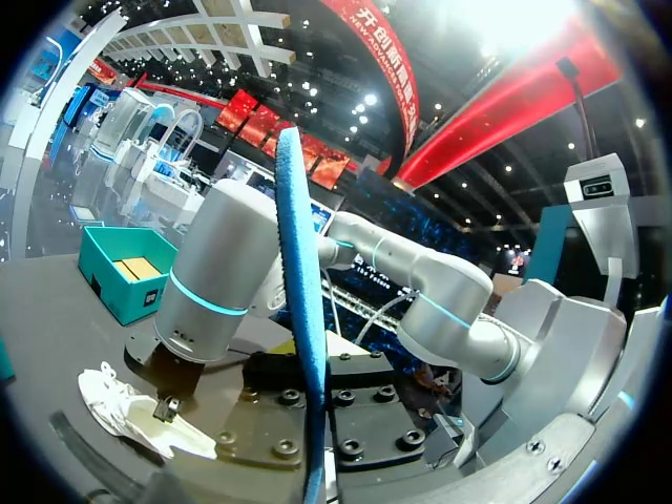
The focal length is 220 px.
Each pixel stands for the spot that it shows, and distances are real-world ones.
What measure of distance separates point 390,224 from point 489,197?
526.1 cm

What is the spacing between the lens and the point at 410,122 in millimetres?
4057

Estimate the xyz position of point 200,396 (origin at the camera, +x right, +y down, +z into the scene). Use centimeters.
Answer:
(-30.1, 34.1, 37.5)

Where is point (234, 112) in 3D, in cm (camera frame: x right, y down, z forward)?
(-279.8, -414.4, 529.1)

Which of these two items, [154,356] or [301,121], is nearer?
[154,356]

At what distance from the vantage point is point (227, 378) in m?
0.49

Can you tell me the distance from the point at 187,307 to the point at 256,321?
0.81 metres

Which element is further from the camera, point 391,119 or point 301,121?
point 301,121

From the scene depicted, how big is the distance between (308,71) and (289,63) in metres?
0.57

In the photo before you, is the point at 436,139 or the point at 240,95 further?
the point at 240,95

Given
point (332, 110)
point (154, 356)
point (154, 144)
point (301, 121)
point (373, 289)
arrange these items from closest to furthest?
point (154, 356) → point (373, 289) → point (154, 144) → point (332, 110) → point (301, 121)

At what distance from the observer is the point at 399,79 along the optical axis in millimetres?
3077

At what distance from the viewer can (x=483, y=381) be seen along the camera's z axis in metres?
0.35

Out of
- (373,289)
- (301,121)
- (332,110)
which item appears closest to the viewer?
(373,289)

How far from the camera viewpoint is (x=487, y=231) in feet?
20.51

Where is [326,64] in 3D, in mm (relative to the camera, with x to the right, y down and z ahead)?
(-48, -4200, 3693)

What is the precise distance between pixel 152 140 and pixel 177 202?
1.81 metres

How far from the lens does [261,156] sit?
5.71 m

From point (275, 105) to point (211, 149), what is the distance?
90.69 inches

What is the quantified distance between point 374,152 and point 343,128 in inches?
44.78

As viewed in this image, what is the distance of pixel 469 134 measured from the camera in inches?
123.93

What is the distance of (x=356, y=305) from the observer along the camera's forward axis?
2.47m

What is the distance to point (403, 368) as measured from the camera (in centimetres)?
263.3
